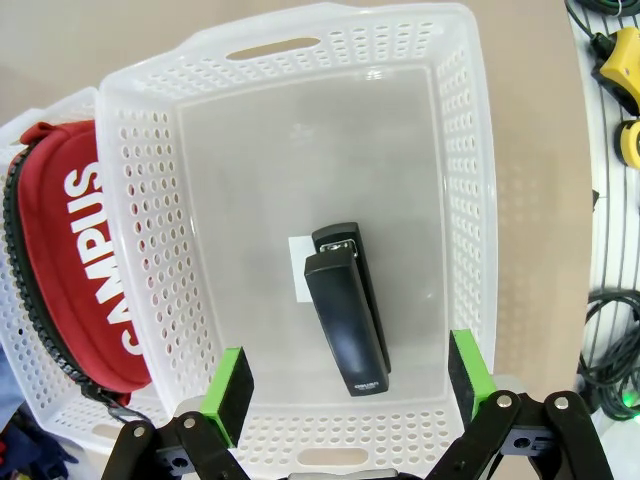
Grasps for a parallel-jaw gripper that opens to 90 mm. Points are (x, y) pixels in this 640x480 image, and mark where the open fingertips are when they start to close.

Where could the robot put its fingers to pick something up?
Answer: [[316, 328], [391, 313]]

